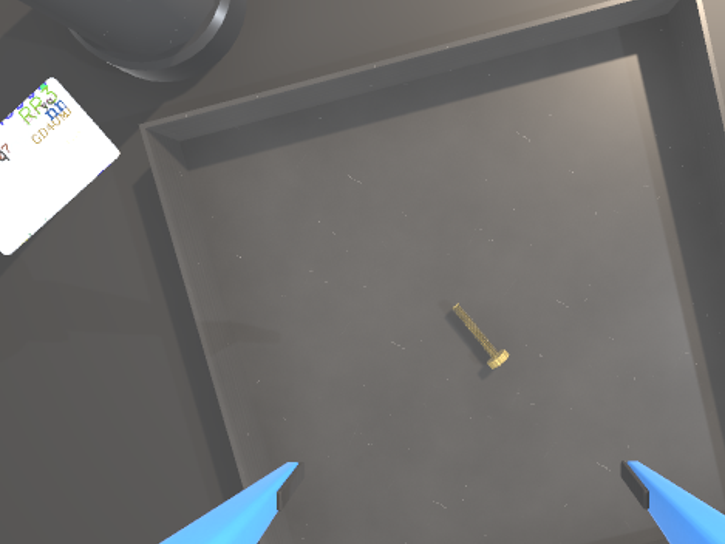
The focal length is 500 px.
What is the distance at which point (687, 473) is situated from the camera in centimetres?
24.4

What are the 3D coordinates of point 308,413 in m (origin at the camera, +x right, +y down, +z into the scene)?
(-0.027, 0.078, 0.286)

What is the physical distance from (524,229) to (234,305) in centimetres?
16.3

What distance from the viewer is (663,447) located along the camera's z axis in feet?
0.809

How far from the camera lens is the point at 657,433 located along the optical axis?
9.72 inches

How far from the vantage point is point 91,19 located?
0.773 feet

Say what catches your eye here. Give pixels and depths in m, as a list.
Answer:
- bolt [481,339]: 0.257 m
- card [30,166]: 0.313 m
- tray [557,268]: 0.255 m

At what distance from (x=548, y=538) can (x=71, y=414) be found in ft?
0.901

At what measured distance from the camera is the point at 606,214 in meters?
0.248

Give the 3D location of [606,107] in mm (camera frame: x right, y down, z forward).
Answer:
(129, -87, 246)

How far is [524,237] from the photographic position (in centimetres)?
25.8

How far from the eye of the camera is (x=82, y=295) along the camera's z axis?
1.024ft

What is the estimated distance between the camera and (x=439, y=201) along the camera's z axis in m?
0.266
